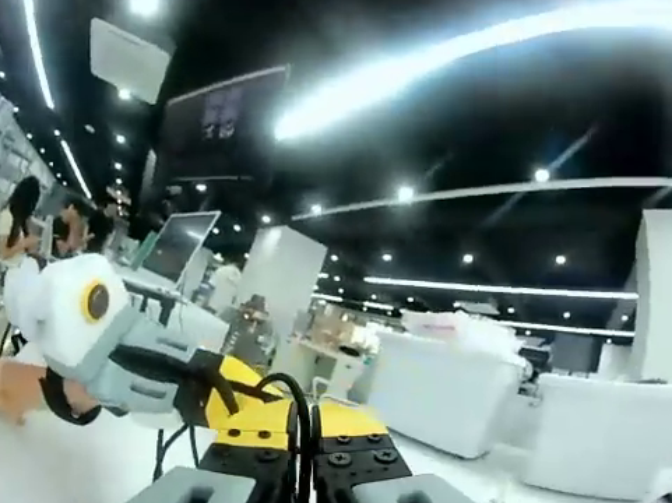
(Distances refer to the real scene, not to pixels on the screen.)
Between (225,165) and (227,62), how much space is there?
6.948 ft

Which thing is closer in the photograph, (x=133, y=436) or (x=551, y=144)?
(x=133, y=436)

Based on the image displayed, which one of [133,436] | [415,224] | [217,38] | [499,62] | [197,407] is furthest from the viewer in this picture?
[415,224]

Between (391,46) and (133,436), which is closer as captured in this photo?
(133,436)

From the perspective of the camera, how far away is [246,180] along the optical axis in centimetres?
76.3

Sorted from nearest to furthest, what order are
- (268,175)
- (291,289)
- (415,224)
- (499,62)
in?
1. (268,175)
2. (499,62)
3. (415,224)
4. (291,289)

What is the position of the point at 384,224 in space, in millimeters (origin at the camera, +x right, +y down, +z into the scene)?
(763, -424, 4545)

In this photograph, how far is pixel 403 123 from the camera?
263.3 cm

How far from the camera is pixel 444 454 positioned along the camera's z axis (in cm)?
56.8

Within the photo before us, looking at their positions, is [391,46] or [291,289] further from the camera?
[291,289]

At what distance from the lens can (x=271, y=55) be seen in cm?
205.9

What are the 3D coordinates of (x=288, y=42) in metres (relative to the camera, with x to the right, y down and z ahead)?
(-0.346, -1.688, 1.922)

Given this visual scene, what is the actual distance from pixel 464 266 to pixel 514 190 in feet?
7.72

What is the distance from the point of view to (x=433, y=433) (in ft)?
2.02

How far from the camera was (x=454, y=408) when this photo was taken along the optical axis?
60.4cm

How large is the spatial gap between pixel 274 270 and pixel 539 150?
458.7cm

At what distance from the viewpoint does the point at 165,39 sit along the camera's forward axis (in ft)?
6.06

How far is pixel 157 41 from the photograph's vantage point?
5.918 feet

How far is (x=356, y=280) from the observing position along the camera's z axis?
6.05 m

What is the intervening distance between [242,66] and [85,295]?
2.77 meters

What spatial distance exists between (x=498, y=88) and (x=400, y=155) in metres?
1.40

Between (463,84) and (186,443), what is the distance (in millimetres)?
2617

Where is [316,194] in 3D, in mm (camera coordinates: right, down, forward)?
(-288, -856, 4399)
